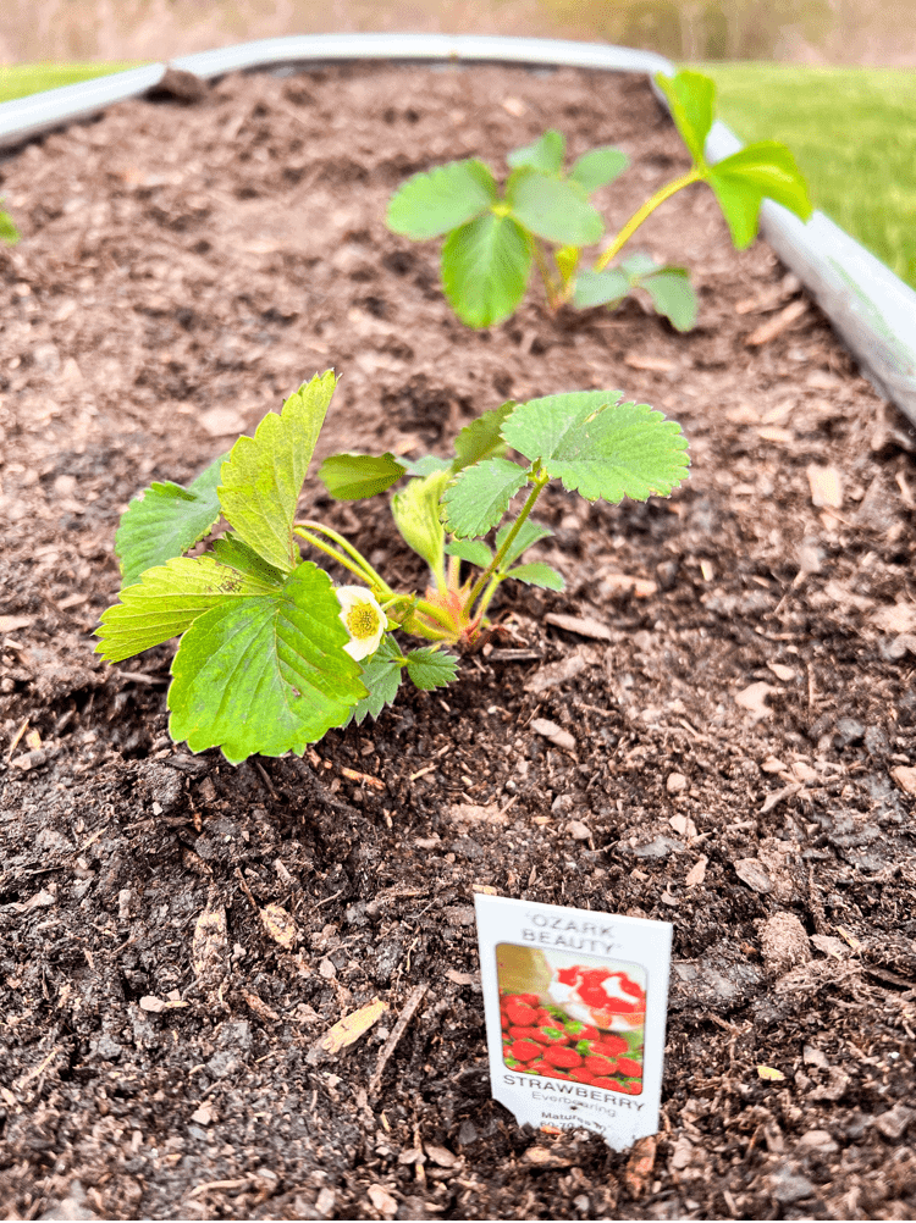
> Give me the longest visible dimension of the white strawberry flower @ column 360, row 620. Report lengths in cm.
about 2.2 centimetres
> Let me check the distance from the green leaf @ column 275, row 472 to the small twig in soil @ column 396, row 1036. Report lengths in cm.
about 16.7 centimetres
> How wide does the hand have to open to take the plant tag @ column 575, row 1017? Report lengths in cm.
about 4.9 centimetres
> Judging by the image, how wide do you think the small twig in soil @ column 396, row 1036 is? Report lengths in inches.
about 0.1 inches
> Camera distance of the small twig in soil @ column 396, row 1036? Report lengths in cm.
about 34.8 centimetres
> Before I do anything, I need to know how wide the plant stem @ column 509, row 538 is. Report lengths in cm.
about 0.3 centimetres
